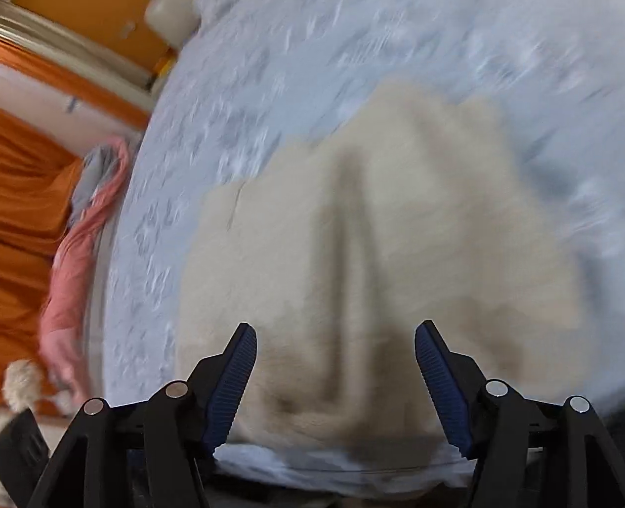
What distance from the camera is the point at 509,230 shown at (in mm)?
163

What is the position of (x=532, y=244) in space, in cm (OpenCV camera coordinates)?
(13.2, -0.6, 15.1)

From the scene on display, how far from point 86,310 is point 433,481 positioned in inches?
67.10

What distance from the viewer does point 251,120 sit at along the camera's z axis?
42.7 cm

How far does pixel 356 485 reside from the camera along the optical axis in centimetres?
19.2

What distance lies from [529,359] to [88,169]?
7.260 feet

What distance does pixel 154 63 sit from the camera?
69.89 inches

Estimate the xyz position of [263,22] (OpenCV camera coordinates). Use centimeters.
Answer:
(-13.7, -59.1, 61.4)

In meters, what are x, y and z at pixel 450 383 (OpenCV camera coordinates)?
(0.041, 0.039, 0.080)

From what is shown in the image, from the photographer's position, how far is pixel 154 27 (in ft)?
4.337

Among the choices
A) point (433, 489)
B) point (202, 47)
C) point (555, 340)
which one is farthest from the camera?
point (202, 47)

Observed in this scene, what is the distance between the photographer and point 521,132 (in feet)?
0.553

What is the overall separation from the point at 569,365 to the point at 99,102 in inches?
94.02

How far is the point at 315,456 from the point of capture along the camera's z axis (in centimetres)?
21.4

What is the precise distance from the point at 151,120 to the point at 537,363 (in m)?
1.371

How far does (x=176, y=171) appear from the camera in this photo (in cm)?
58.4

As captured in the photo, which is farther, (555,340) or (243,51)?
(243,51)

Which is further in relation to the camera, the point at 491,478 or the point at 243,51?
the point at 243,51

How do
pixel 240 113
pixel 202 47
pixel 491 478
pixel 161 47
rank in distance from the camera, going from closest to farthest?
1. pixel 491 478
2. pixel 240 113
3. pixel 202 47
4. pixel 161 47

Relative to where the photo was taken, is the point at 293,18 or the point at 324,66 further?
the point at 293,18

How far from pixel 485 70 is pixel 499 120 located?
0.060 m

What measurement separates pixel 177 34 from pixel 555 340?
213.4 cm

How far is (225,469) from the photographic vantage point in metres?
0.298
